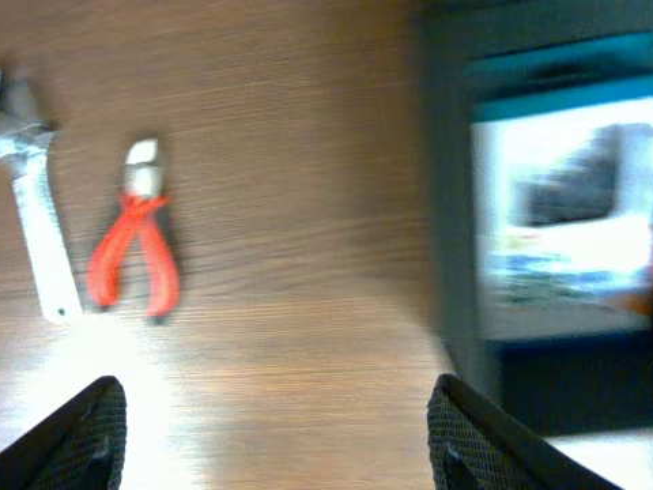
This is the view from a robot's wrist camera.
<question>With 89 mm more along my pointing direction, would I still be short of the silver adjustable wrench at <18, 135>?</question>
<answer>yes</answer>
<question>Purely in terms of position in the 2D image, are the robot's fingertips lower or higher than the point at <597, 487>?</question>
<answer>higher</answer>
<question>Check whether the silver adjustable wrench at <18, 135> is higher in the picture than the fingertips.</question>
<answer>yes</answer>
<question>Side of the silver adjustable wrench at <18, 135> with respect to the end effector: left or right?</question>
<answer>left</answer>
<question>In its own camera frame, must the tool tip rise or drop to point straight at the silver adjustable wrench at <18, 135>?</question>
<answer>up</answer>
